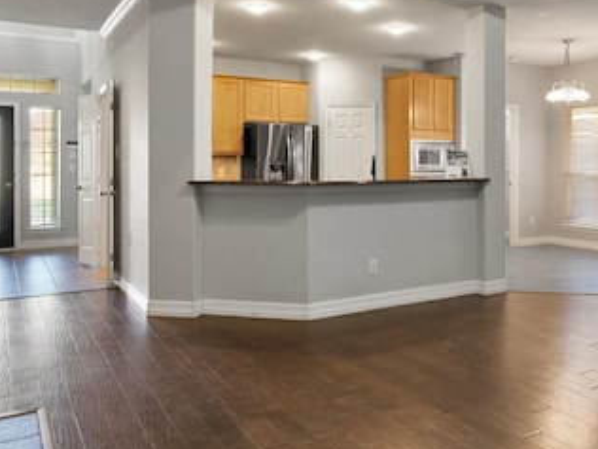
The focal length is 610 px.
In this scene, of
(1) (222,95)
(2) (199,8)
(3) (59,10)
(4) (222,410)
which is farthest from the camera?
(1) (222,95)

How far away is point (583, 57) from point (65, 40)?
7.33m

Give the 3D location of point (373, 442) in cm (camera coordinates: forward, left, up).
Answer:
(260, -32, -90)

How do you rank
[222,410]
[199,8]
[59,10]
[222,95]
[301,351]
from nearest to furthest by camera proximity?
[222,410] → [301,351] → [199,8] → [59,10] → [222,95]

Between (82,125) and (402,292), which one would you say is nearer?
(402,292)

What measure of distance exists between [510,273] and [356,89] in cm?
333

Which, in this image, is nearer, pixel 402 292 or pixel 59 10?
pixel 402 292

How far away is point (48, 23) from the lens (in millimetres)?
6715

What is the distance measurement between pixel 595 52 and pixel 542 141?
5.63 ft

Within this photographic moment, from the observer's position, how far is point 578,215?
331 inches

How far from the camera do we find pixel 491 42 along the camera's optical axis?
520 cm

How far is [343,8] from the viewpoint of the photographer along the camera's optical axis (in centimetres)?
551

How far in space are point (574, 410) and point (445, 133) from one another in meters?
5.59

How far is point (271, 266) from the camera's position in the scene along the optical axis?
4.81m

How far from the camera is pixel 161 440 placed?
2.80m

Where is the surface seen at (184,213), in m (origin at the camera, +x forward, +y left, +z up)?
(4.87, 0.82, 0.10)

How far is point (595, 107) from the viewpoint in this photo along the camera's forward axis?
7.94 meters

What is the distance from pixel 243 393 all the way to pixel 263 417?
357 millimetres

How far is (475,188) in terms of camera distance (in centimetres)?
526

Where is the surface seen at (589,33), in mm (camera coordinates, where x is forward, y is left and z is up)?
(6231, -3223, 2130)

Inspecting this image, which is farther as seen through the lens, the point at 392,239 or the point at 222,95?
the point at 222,95

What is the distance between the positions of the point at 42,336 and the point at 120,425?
1877 mm

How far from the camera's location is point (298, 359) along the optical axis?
380 centimetres
